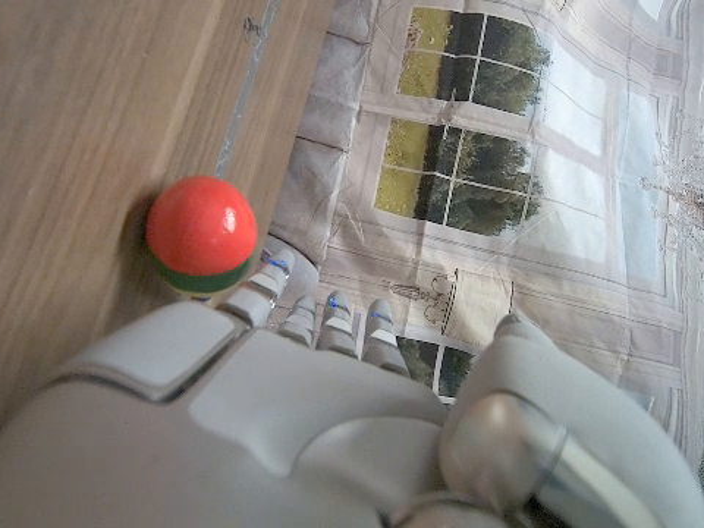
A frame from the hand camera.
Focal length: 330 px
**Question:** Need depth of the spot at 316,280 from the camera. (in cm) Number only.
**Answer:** 54.2

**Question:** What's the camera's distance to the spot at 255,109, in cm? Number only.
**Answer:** 31.3

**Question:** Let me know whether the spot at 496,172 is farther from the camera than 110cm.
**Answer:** no

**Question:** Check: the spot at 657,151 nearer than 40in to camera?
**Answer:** yes

